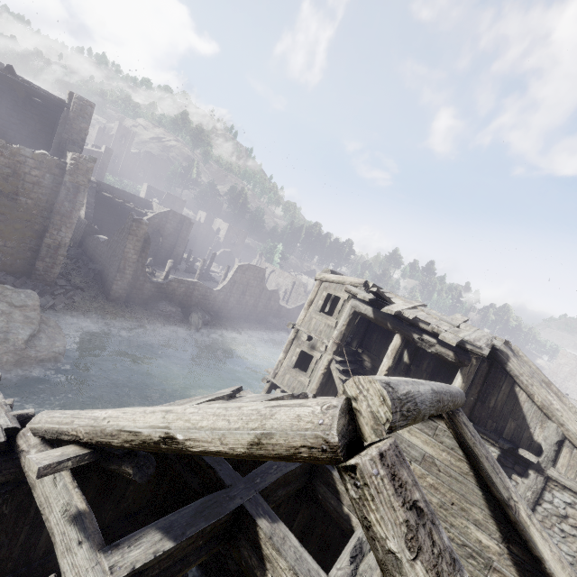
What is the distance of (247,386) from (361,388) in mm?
21735

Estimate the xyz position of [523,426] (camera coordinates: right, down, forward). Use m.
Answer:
(7.80, 4.60, 9.59)

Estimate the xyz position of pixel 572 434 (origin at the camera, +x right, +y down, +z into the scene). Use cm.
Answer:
(861, 442, 877)

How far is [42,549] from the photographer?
5.23 meters

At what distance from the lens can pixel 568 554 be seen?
8.40 meters

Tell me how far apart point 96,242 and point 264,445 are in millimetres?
31033

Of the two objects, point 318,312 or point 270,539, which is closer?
point 270,539

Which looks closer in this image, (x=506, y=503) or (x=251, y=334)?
(x=506, y=503)

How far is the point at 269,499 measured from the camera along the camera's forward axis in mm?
5414

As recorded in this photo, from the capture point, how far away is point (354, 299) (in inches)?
463

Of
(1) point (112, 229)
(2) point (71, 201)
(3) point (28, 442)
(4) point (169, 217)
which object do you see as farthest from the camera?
(1) point (112, 229)

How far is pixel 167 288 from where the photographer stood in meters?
27.2

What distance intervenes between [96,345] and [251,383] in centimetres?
1116

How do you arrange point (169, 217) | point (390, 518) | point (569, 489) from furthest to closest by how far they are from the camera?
1. point (169, 217)
2. point (569, 489)
3. point (390, 518)

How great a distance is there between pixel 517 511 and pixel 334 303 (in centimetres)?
1062

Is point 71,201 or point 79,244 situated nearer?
point 71,201

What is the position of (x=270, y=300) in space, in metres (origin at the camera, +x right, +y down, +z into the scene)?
(-2.49, 1.64, 38.91)

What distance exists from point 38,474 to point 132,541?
4.46ft

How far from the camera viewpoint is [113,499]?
239 inches

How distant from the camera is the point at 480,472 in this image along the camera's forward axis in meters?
5.12

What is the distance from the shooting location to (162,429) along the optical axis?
2.75m

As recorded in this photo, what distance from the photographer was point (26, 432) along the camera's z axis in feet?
14.0

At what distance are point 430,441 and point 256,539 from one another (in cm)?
363
